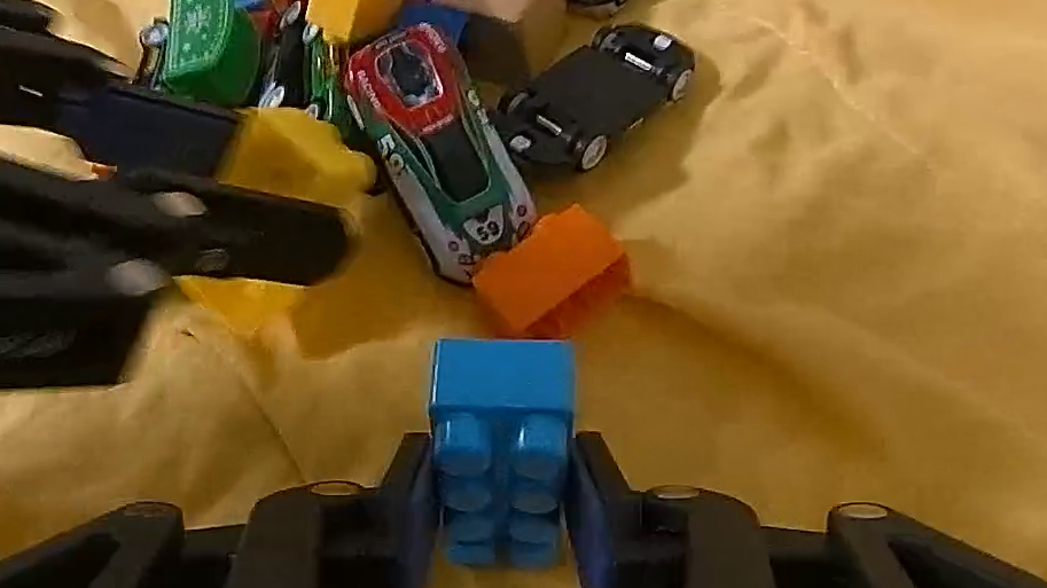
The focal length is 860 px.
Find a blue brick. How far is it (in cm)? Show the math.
Location: (504, 454)
Edges: (433, 451), (569, 457)
Apparent size = √((569 - 433)² + (457 - 451)²) = 136 px
Actual size ≈ 2.0 cm
Distance = focal length · actual size / apparent size = 860 · 2.0 / 136 = 12.6 cm
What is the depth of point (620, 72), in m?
0.226
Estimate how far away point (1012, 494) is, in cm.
15.3
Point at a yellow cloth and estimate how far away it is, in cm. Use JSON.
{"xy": [971, 230], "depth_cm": 19.3}
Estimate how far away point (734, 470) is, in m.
0.168
